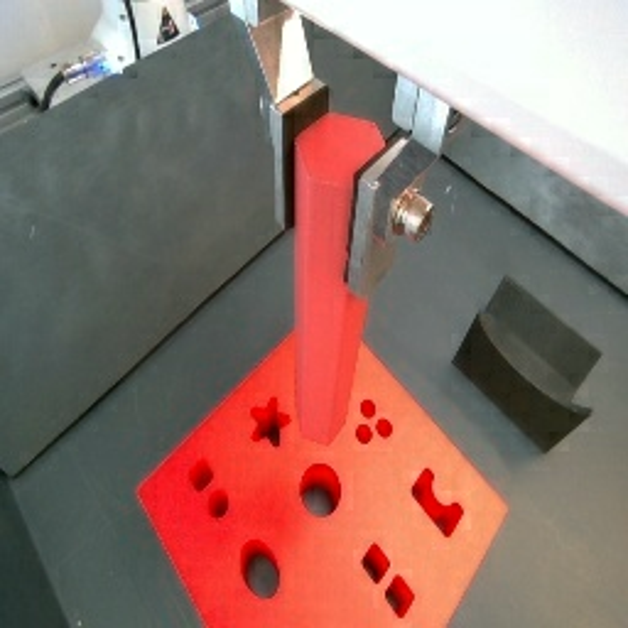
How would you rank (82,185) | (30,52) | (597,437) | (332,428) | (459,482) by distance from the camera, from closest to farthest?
(332,428)
(459,482)
(82,185)
(597,437)
(30,52)

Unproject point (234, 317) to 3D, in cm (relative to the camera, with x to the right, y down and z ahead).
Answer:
(-8.8, 0.1, 46.6)

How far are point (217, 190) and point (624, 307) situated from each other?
53.3 centimetres

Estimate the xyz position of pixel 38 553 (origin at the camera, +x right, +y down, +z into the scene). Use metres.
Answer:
(-0.244, 0.161, 0.345)

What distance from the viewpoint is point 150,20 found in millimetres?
517

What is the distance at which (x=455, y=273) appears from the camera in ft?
1.678

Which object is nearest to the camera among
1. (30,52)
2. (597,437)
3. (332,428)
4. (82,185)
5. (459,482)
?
(332,428)

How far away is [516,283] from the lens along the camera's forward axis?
460mm

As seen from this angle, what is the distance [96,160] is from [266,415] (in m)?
0.258

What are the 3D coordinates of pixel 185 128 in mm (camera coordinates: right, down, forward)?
(-137, -160, 433)

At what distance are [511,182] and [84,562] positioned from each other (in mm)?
627

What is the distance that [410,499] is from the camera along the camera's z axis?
33.1cm

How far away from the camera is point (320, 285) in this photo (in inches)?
5.90

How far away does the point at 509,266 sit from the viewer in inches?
20.52

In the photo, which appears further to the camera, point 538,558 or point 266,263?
point 266,263

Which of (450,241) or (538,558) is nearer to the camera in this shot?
(538,558)

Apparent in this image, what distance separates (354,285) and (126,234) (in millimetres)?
350

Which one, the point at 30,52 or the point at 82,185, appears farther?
the point at 30,52

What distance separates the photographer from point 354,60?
1.876 feet

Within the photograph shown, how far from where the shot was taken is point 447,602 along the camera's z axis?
0.978 ft

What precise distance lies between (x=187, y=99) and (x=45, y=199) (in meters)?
0.168

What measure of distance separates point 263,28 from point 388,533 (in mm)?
298

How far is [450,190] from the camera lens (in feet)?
1.909
